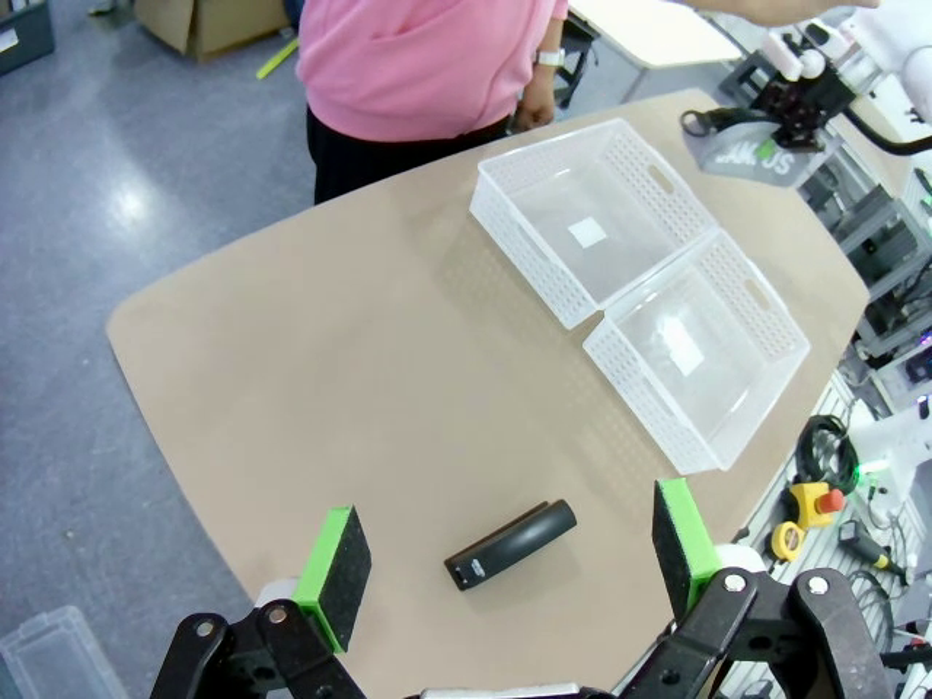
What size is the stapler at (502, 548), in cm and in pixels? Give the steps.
Actual size ≈ 12.1 cm
Endpoints: (453, 578), (570, 508)
Size in the image = √((570 − 453)² + (578 − 508)²) = 136 px
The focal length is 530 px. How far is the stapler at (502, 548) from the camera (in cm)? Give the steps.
Depth = focal length × actual size ÷ size in the image = 530 × 12.1 ÷ 136 = 47.2 cm
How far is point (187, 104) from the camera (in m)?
1.686
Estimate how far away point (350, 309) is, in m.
0.527
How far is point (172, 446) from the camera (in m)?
0.418
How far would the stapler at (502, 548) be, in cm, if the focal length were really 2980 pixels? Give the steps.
Depth = focal length × actual size ÷ size in the image = 2980 × 12.1 ÷ 136 = 265.1 cm
